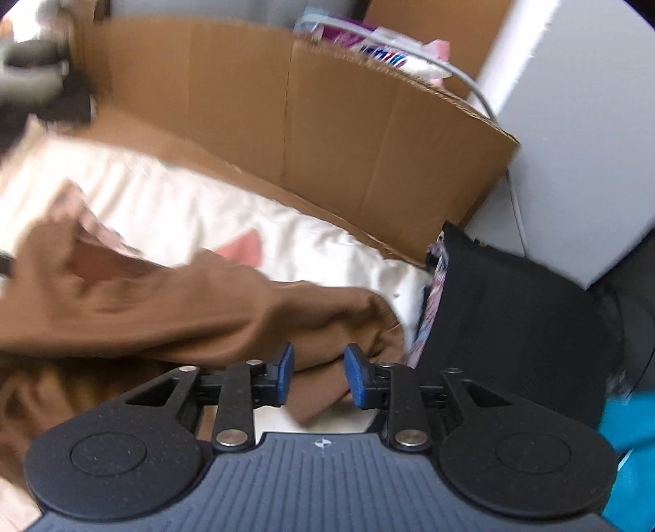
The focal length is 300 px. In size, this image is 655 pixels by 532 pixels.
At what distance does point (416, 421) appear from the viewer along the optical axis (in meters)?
0.063

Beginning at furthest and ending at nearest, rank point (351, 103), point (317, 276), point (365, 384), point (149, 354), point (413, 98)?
1. point (317, 276)
2. point (351, 103)
3. point (413, 98)
4. point (149, 354)
5. point (365, 384)

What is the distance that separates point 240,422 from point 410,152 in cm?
29.4

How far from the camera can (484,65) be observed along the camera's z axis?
0.430 meters

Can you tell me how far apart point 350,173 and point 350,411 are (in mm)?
263

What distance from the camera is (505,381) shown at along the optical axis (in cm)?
19.6

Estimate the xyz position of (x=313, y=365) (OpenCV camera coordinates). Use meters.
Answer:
(-0.008, 0.077, 0.249)

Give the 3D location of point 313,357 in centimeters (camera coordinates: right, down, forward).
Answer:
(-0.8, 6.8, 24.4)

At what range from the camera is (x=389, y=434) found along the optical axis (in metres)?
0.059

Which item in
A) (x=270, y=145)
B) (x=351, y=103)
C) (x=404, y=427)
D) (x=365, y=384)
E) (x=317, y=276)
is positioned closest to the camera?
(x=404, y=427)

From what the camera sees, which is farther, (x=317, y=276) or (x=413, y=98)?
(x=317, y=276)

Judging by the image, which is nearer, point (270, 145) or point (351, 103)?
point (351, 103)

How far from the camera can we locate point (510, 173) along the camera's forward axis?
265 mm

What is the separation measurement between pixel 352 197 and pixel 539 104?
0.832 ft

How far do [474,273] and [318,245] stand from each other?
0.181m

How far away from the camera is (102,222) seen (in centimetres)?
31.4

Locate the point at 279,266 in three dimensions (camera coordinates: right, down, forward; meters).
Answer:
(-0.048, -0.008, 0.336)

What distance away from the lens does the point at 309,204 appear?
42.7 cm

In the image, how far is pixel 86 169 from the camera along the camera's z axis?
14.06 inches

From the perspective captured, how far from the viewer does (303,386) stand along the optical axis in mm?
245

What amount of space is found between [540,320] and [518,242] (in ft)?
0.378

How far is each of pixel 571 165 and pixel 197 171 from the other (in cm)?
49.5

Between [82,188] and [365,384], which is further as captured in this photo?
[82,188]
